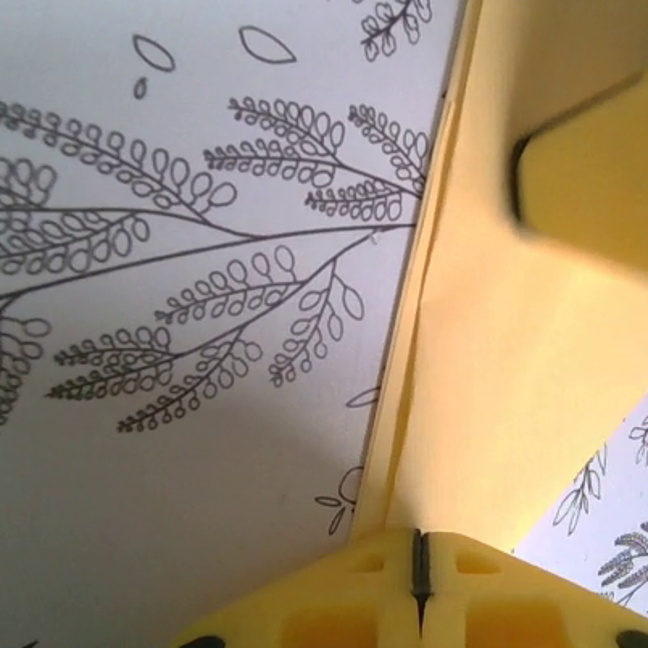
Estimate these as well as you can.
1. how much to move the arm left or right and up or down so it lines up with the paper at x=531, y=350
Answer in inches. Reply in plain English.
0.8 inches to the right and 0.9 inches up.
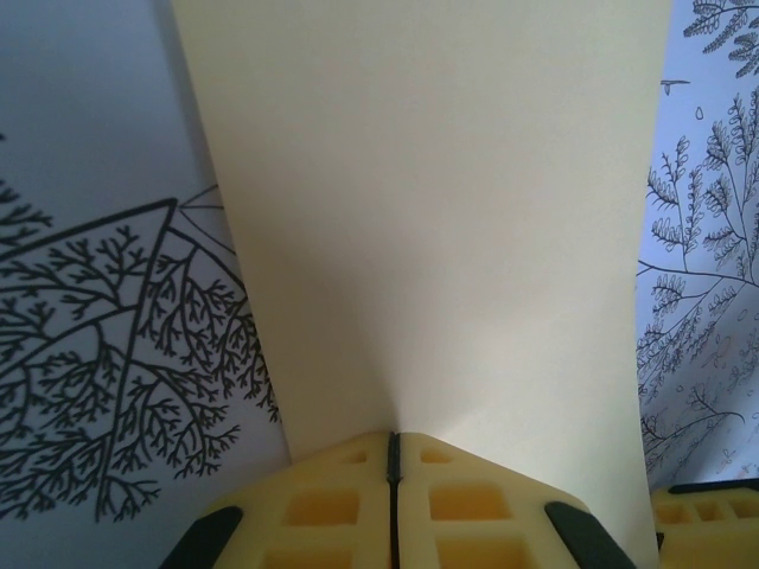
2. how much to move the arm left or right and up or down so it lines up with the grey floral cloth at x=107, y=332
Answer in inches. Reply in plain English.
1.5 inches to the left and 1.6 inches up.
